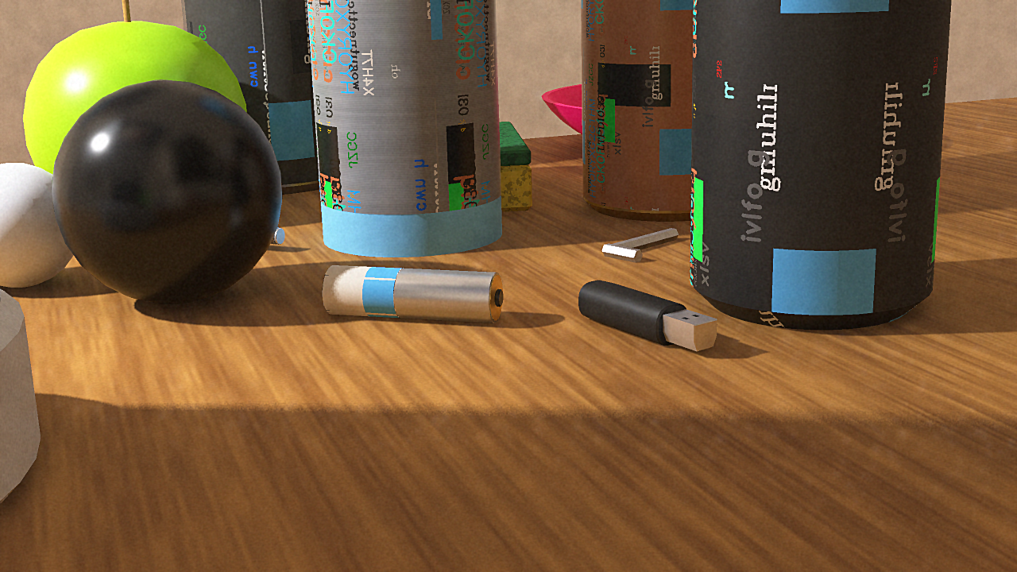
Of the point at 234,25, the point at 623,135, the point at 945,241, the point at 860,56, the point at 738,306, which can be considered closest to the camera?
the point at 860,56

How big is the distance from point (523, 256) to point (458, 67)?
0.067 meters

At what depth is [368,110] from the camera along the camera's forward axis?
1.365ft

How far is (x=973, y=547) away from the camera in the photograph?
0.705 feet

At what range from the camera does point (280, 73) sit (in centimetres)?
52.8

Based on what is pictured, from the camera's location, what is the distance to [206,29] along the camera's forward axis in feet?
1.728

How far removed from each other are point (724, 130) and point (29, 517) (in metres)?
0.195

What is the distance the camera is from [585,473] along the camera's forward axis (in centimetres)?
24.9

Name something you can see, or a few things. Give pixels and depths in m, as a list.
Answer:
- hex key (637,244): 0.426 m
- battery (413,293): 0.348 m

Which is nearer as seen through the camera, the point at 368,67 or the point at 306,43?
the point at 368,67

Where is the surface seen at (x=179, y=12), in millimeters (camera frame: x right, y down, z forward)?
(-958, -796, 3626)

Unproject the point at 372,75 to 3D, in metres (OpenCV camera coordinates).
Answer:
(-0.045, -0.070, 0.413)

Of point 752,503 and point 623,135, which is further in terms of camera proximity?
point 623,135

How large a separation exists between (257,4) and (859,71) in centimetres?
28.9

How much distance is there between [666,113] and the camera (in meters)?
0.456

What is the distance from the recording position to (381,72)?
412 mm

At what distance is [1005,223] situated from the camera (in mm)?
453

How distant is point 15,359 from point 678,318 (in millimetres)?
158
